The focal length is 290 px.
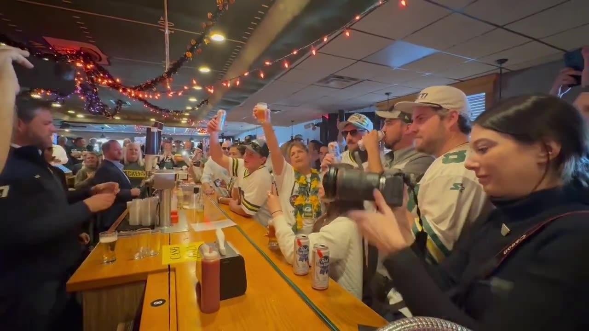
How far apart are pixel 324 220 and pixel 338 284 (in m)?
0.30

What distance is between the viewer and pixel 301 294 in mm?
1017

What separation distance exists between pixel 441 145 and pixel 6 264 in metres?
1.94

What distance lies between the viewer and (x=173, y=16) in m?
2.71

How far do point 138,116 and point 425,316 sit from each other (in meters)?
11.1

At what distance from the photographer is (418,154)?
1.61 metres

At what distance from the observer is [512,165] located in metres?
0.72

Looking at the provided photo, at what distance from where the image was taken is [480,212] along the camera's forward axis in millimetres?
1001

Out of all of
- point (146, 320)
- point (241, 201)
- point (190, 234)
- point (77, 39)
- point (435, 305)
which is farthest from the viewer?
point (77, 39)

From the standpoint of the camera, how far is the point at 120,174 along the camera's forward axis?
9.45 ft

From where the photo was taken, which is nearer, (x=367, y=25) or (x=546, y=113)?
(x=546, y=113)

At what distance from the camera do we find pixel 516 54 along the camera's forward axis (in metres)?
3.27

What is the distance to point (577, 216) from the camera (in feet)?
1.93

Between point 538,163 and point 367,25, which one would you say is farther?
point 367,25

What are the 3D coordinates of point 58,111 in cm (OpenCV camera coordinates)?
(-740, -170, 900)

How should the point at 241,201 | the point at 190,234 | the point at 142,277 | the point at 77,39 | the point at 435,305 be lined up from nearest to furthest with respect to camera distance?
1. the point at 435,305
2. the point at 142,277
3. the point at 190,234
4. the point at 241,201
5. the point at 77,39

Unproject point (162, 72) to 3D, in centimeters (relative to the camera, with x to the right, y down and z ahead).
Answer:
(-214, -152, 466)

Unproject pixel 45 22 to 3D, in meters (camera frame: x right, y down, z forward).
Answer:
(-2.49, -1.43, 2.87)

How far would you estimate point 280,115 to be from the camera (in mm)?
8148

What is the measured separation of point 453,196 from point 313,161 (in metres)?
3.15

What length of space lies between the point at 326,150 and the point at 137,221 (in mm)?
3146

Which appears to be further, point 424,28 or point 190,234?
point 424,28

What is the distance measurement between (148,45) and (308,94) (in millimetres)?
2949
